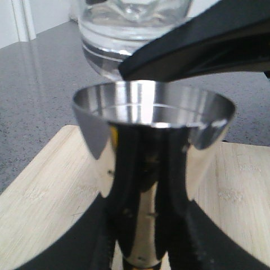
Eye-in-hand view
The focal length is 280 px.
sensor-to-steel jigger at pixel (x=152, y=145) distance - 63 millimeters
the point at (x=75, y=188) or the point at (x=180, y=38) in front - the point at (x=180, y=38)
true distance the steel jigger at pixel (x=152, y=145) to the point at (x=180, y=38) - 50 millimeters
